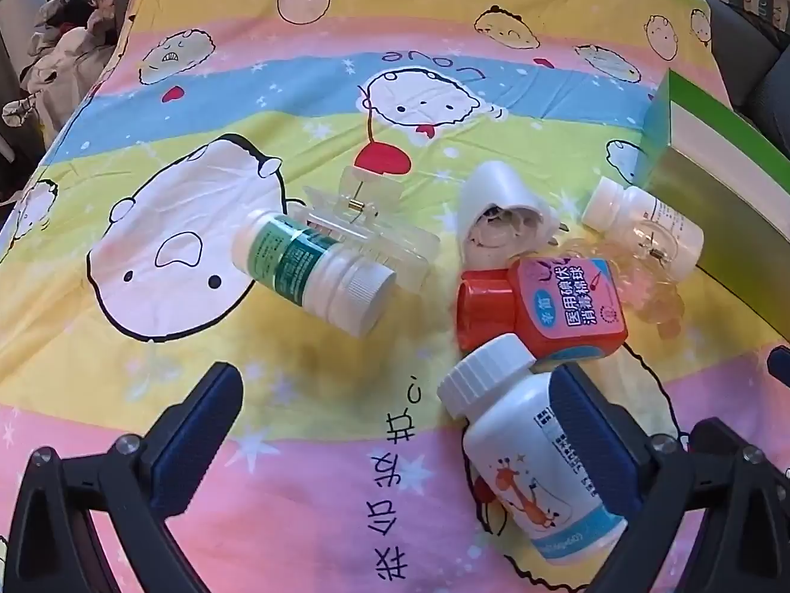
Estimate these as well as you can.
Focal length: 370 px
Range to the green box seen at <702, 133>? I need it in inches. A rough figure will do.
Approximately 11 inches.
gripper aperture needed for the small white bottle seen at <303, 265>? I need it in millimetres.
I'd say 35 millimetres.
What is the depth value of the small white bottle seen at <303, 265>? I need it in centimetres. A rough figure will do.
17 centimetres, roughly.
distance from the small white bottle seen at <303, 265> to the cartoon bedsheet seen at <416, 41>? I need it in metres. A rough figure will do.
Somewhere around 0.34 metres.
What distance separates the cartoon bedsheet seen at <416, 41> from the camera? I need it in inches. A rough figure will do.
Close to 15 inches.
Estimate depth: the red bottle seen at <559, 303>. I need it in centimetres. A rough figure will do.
It's roughly 16 centimetres from the lens.
